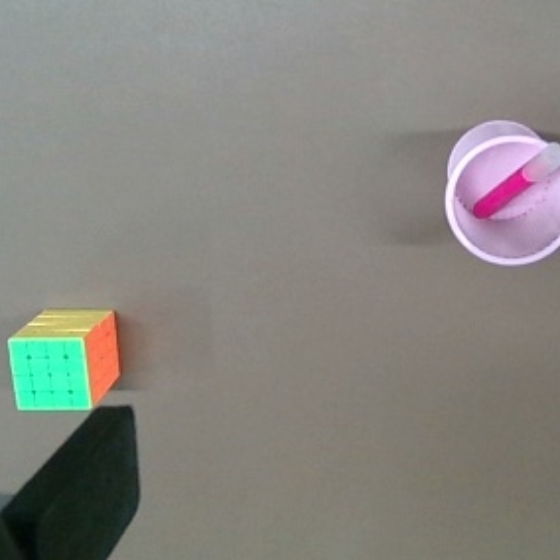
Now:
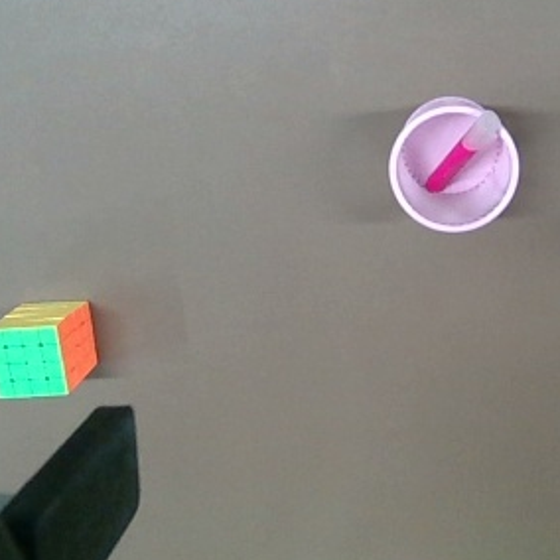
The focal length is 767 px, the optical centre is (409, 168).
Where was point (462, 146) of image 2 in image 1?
[521, 178]
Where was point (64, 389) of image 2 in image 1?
[87, 403]
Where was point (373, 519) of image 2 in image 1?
[396, 545]
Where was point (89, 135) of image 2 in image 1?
[125, 140]
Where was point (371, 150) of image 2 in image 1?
[421, 171]
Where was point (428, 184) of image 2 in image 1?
[478, 210]
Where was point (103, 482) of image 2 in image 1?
on the gripper
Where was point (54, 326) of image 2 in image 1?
[80, 338]
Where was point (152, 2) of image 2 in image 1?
[200, 6]
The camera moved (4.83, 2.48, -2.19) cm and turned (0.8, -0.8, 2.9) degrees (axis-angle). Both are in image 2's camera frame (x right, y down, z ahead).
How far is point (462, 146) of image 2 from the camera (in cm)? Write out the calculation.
Match in image 1: (521, 178)
Lens distortion: small
With the camera's turn undone = (521, 178) rotated by (-0.8, 0.8, -2.9) degrees = (533, 183)
Shift in x = 533 − 462 = 71 px
Pixels from centre = 533 − 409 = 124 px
Depth = (focal length × move right − pixels from centre × move ahead) ÷ shift = (767 × 4.83 − 124 × (-2.19)) ÷ 71 = (3704.61 − (-271.56)) ÷ 71 = 3976.17 ÷ 71 = 56.0 cm
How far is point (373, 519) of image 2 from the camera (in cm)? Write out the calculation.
Match in image 1: (396, 545)
Lens distortion: small
With the camera's turn undone = (396, 545) rotated by (-0.8, 0.8, -2.9) degrees = (426, 558)
Shift in x = 426 − 373 = 53 px
Pixels from centre = 426 − 409 = 17 px
Depth = (focal length × move right − pixels from centre × move ahead) ÷ shift = (767 × 4.83 − 17 × (-2.19)) ÷ 53 = (3704.61 − (-37.23)) ÷ 53 = 3741.84 ÷ 53 = 70.6 cm
